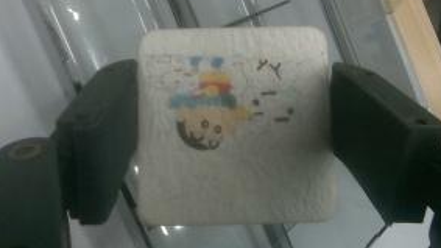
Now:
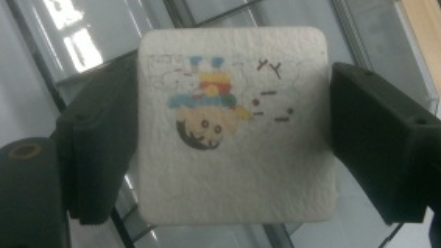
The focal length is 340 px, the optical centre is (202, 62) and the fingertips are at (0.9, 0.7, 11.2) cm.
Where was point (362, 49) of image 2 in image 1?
[354, 58]
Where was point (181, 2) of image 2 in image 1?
[190, 15]
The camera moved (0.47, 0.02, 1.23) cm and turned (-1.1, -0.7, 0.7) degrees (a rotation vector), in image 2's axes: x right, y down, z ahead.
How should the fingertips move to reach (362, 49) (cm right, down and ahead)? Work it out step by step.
Same point in image 1: (354, 58)
Lens distortion: small
Without the rotation = (354, 58) rotated by (1.1, 0.7, -0.7) degrees = (359, 50)
Disparity in x = 359 - 362 = -3 px, too small to triangulate
Depth ≈ 15.7 cm
Right of the camera = (x - centre x) · depth / focal length = (362 - 202) · 15.7 / 340 = 7.4 cm
Down from the camera = (y - centre y) · depth / focal length = (49 - 62) · 15.7 / 340 = -0.6 cm
Offset = (right, down, depth) - fingertips = (7.4, -0.6, 15.7) - (0.9, 0.7, 11.2) = (6.5, -1.3, 4.5) cm
Would closing now pinch that exact spot? no
